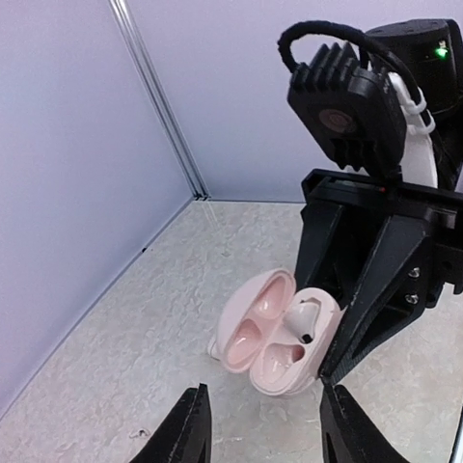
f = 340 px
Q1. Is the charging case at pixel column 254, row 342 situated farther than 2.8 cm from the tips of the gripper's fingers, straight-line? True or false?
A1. true

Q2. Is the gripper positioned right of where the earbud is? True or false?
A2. false

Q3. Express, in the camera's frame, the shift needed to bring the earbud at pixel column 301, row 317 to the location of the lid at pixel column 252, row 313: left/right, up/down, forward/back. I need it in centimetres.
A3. left 1.9, up 0.2 and forward 0.0

